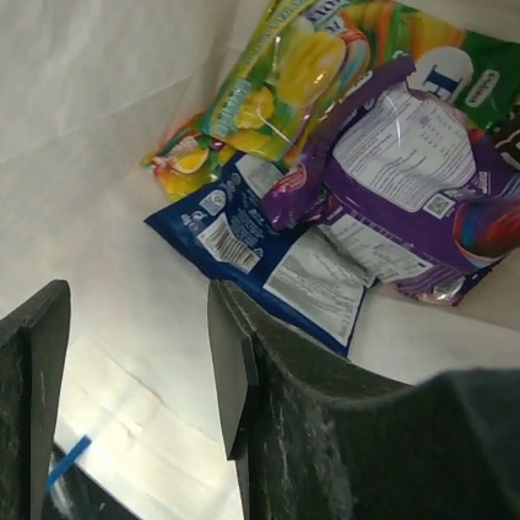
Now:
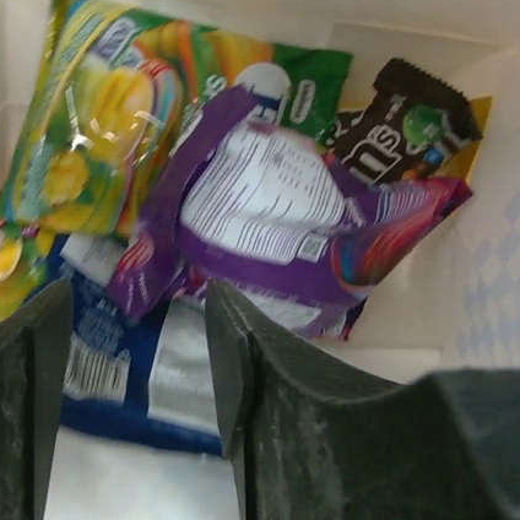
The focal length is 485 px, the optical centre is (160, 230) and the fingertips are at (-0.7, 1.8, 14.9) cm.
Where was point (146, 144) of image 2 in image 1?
[326, 97]
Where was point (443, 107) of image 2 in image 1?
out of view
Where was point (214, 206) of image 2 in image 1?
[360, 147]
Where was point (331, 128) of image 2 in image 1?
[504, 118]
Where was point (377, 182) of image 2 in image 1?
out of view
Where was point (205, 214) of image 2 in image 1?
[352, 152]
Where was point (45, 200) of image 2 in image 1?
[235, 124]
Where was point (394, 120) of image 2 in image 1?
out of view
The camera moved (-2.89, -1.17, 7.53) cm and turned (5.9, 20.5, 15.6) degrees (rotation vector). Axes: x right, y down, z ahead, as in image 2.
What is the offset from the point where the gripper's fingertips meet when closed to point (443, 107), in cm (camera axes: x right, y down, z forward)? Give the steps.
In image 1: out of view, so can't triangulate
Estimated depth ~ 23.7 cm
Right of the camera ~ 14.0 cm
Down from the camera ~ -6.1 cm
From the fingertips = (right, down, depth) - fingertips = (14.0, -6.1, 23.7) - (-0.7, 1.8, 14.9) = (14.7, -7.9, 8.8) cm
If I closed now, would that point be between the fingertips? no
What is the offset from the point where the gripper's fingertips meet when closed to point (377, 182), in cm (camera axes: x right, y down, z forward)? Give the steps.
In image 1: out of view, so can't triangulate
Estimated depth ~ 25.4 cm
Right of the camera = (x - centre x) * depth / focal length = (377 - 160) * 25.4 / 485 = 11.4 cm
Down from the camera = (y - centre y) * depth / focal length = (182 - 230) * 25.4 / 485 = -2.5 cm
From the fingertips = (right, down, depth) - fingertips = (11.4, -2.5, 25.4) - (-0.7, 1.8, 14.9) = (12.1, -4.3, 10.5) cm
If I closed now, would that point be between the fingertips? no
